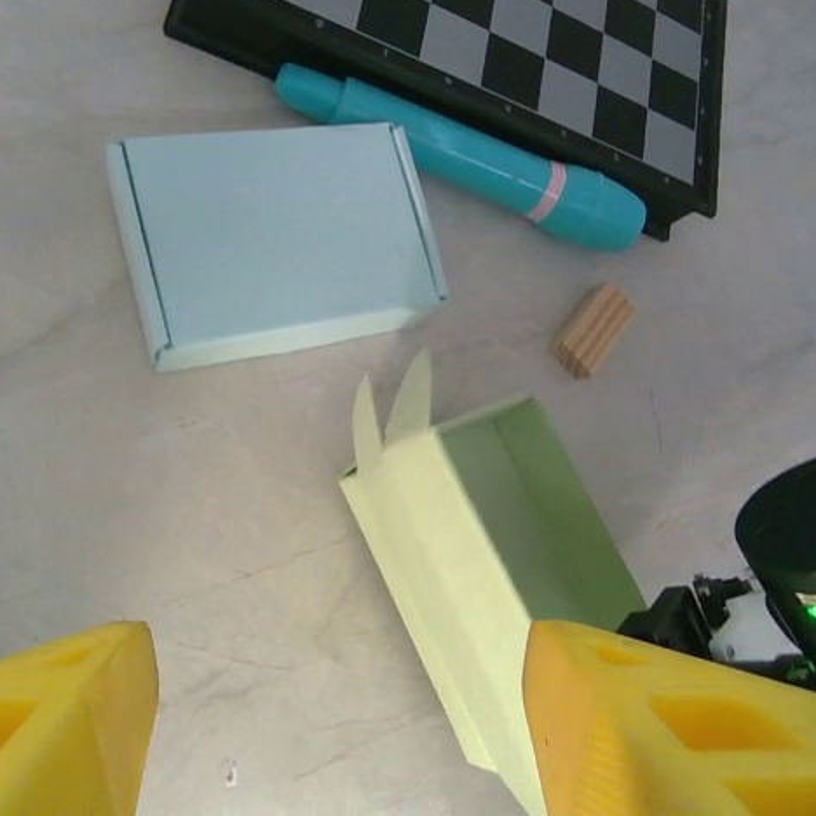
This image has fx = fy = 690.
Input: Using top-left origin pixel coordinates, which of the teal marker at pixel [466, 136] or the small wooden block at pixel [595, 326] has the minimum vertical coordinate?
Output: the teal marker
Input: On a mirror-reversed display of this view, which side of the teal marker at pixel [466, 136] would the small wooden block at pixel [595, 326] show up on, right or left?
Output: left
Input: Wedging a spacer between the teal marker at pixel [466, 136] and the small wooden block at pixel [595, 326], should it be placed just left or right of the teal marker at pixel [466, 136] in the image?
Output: right
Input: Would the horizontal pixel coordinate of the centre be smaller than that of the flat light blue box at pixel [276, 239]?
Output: no
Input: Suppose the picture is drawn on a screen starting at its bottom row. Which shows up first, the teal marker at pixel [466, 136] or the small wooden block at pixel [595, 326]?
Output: the small wooden block
